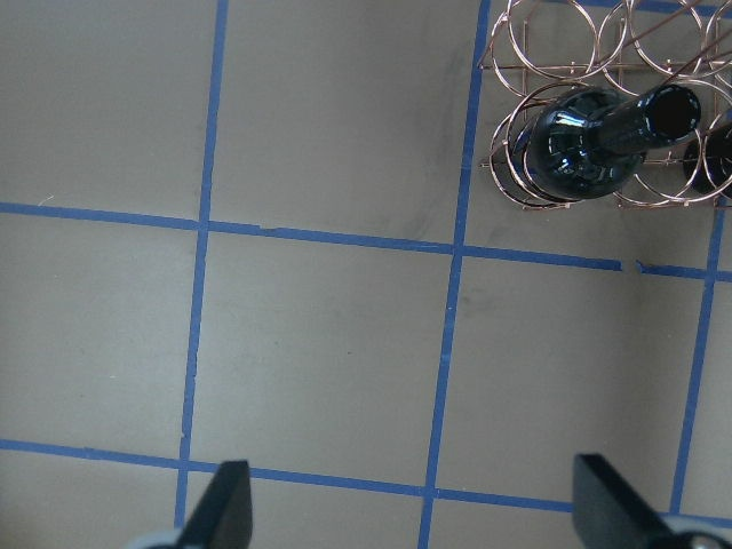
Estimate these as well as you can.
Guess how far point [607, 491] is from the lens. In meters, please. Answer: Somewhere near 0.123 metres.
So how far away from us is point [69, 450] in this picture in meters? Answer: I'd estimate 0.534 metres.
Can you tell how far point [432, 72] is from the camera in meters? Answer: 0.493 metres.
Judge whether point [454, 255] lies more than 0.2 metres away from the camera. Answer yes or no. Answer: Yes.
Would point [279, 486] be more than 0.4 metres from the camera in this shot? Answer yes or no. Answer: Yes.
